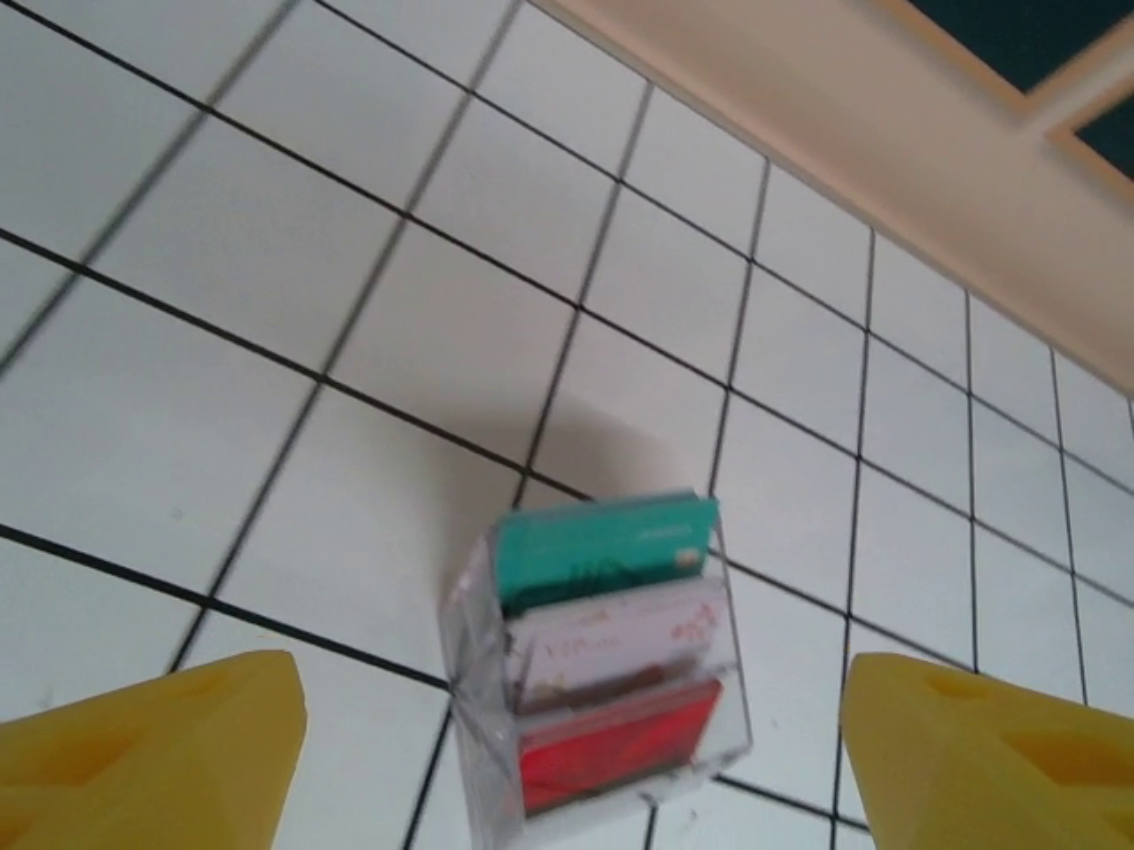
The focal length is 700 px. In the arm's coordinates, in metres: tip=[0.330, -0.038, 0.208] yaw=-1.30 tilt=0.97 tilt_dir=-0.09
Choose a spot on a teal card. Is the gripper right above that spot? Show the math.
Teal card: at (596, 548)
Where the gripper would land: (324, 717)
Error right in the picture ≈ 0.078 m
Error up in the picture ≈ 0.058 m
Picture right, in the arm's axes = (cos(yaw), sin(yaw)) = (cos(-1.30), sin(-1.30)) = (0.267, -0.964)
Picture up, in the arm's axes = (-sin(yaw), cos(yaw)) = (0.964, 0.267)
Move = error right × picture right + error up × picture up = 0.078 × (0.267, -0.964) + 0.058 × (0.964, 0.267) = (0.077, -0.060) m
Goal = tip + move = (0.330, -0.038) + (0.077, -0.060) = (0.407, -0.098) m
Distance to move = √(0.077² + (-0.060)²) = 0.098 m
Lined up (within 0.02 m)? 0.098 ≥ 0.02, so no
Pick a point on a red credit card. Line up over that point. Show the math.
Red credit card: at (605, 748)
Where the gripper would land: (324, 717)
Error right in the picture ≈ 0.091 m
Error up in the picture ≈ -0.010 m
Picture right, in the arm's axes = (cos(yaw), sin(yaw)) = (cos(-1.30), sin(-1.30)) = (0.267, -0.964)
Picture up, in the arm's axes = (-sin(yaw), cos(yaw)) = (0.964, 0.267)
Move = error right × picture right + error up × picture up = 0.091 × (0.267, -0.964) + (-0.010) × (0.964, 0.267) = (0.015, -0.090) m
Goal = tip + move = (0.330, -0.038) + (0.015, -0.090) = (0.345, -0.128) m
Distance to move = √(0.015² + (-0.090)²) = 0.091 m
Lined up to begin with (within 0.02 m)? 0.091 ≥ 0.02, so no
